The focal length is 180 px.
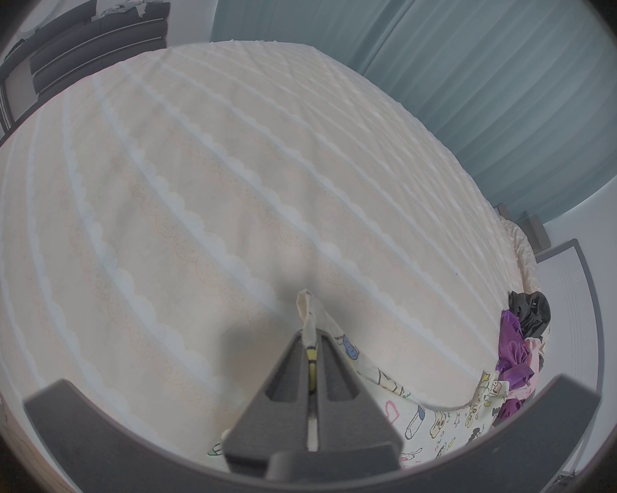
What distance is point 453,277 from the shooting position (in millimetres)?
268

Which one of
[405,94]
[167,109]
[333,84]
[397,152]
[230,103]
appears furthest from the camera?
[405,94]

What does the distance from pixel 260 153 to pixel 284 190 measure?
63mm

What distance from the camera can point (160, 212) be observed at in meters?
0.134

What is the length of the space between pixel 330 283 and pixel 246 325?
8.6 centimetres

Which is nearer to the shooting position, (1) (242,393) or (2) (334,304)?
(1) (242,393)

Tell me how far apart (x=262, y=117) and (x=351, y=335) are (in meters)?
0.315

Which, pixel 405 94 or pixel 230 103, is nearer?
pixel 230 103

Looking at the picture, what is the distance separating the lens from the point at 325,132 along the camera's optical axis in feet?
0.911

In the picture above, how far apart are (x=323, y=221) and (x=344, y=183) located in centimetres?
8.0

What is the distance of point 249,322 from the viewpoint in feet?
0.442

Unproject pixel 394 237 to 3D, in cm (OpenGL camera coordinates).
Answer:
(12.1, 1.2, -23.8)

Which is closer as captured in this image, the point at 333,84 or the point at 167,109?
the point at 167,109

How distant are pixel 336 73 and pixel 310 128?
50.0 cm

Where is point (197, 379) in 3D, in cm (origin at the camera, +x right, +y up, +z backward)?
(-8.2, -10.0, -10.3)

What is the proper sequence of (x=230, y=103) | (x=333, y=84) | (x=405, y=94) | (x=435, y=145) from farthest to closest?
(x=405, y=94), (x=435, y=145), (x=333, y=84), (x=230, y=103)

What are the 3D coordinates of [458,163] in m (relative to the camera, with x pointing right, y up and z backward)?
(0.722, 0.392, -0.654)

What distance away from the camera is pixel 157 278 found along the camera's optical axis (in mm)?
117

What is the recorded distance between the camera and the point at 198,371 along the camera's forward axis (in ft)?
0.346

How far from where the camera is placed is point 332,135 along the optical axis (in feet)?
0.922

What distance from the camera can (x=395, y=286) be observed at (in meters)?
0.206

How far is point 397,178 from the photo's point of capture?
0.311 metres

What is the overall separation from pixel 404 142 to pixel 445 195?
0.187 m
